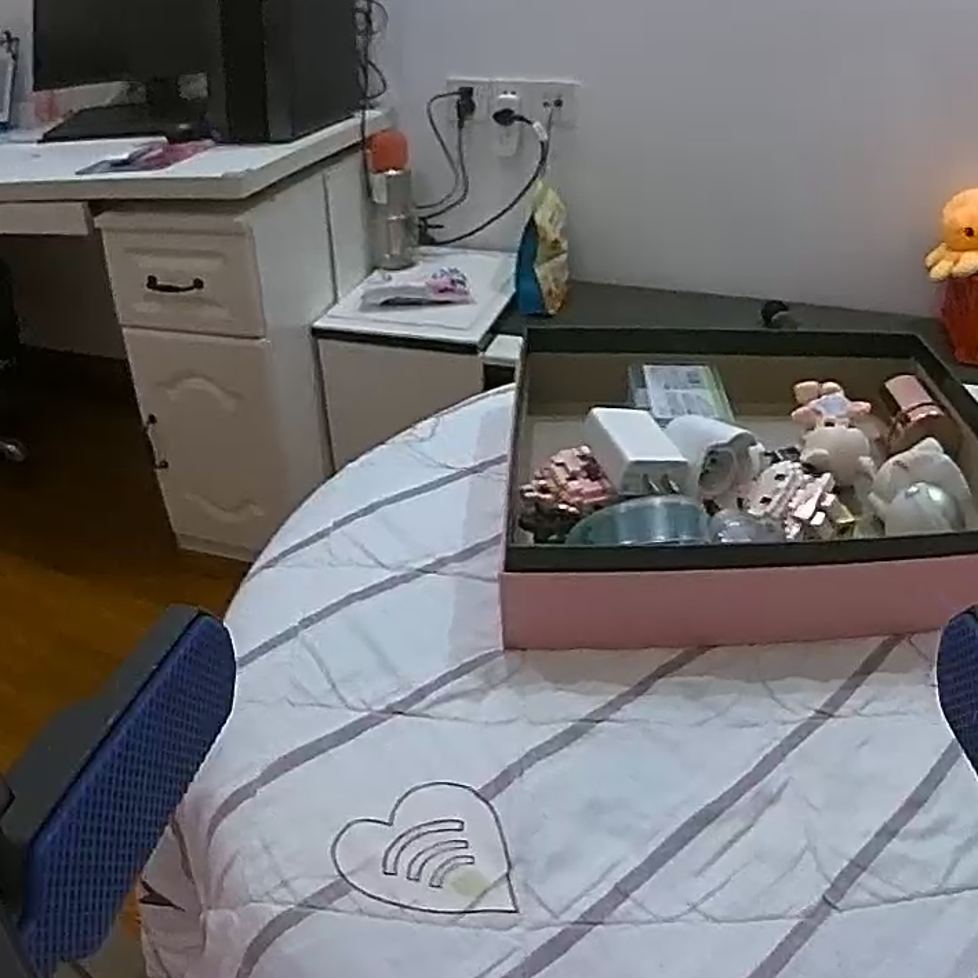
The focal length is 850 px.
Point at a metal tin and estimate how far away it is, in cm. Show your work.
Position in the image: (632, 522)
Edge pixels: (576, 523), (709, 518)
Span in pixels = √((709 − 576)² + (523 − 518)²) = 133 px
Actual span ≈ 6.2 cm
Depth = focal length × actual span ÷ span in pixels = 850 × 6.2 ÷ 133 = 39.6 cm
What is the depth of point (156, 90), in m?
1.556
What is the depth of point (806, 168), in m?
1.495
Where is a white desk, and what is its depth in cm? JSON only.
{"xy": [156, 191], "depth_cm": 115.7}
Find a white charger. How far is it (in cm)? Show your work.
Position in the image: (624, 450)
Edge pixels: (591, 450), (682, 452)
Span in pixels = √((682 − 591)² + (452 − 450)²) = 91 px
Actual span ≈ 4.9 cm
Depth = focal length × actual span ÷ span in pixels = 850 × 4.9 ÷ 91 = 45.8 cm
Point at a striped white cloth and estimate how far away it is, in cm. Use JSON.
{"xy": [708, 880], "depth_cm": 26.3}
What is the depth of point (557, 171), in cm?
158.8
